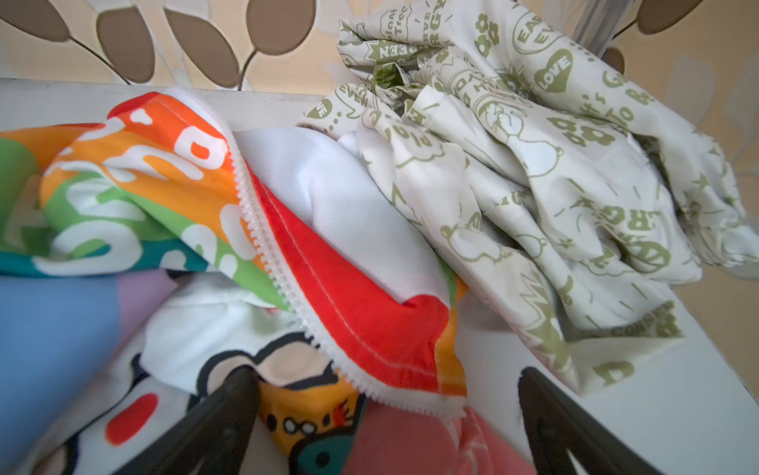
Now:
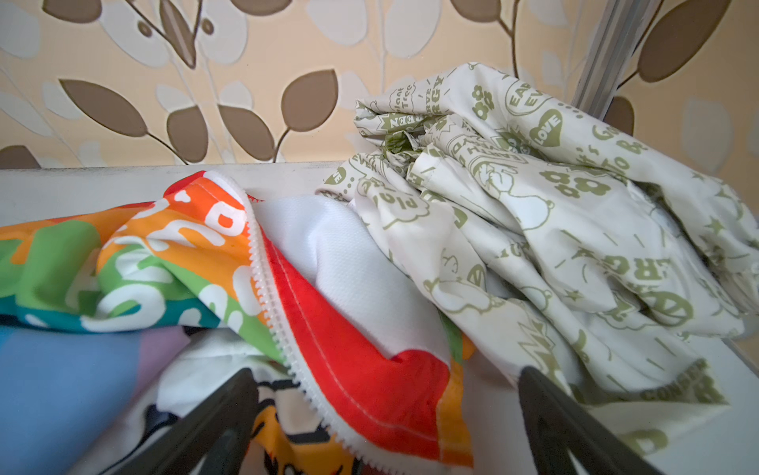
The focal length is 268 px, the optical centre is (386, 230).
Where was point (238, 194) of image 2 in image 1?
[213, 119]
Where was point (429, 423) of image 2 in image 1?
[429, 361]
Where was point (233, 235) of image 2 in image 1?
[211, 168]
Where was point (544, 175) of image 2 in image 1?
[552, 121]
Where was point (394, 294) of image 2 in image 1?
[399, 239]
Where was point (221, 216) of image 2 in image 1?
[194, 145]
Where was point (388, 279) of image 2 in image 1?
[392, 223]
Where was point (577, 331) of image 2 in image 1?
[566, 277]
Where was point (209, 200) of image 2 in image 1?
[177, 124]
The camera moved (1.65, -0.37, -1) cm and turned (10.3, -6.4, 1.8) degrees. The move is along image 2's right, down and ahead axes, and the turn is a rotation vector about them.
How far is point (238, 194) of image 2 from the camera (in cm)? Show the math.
Same point in image 1: (213, 119)
Lens distortion: small
With the camera's turn undone = (213, 119) rotated by (-10.3, 6.4, -1.8) degrees = (258, 181)
Disparity in x = 258 − 238 = 20 px
Pixels from centre = 258 − 386 = -128 px
Depth = (focal length × move right − pixels from centre × move ahead) / disparity = (268 × 1.65 − (-128) × (-1)) / 20 = (442.2 − 128) / 20 = 314.2 / 20 = 15.7 cm
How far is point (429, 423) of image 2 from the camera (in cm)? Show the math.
Same point in image 1: (429, 361)
Lens distortion: small, but non-square pixels can throw off triangulation
Depth ≈ 12.3 cm
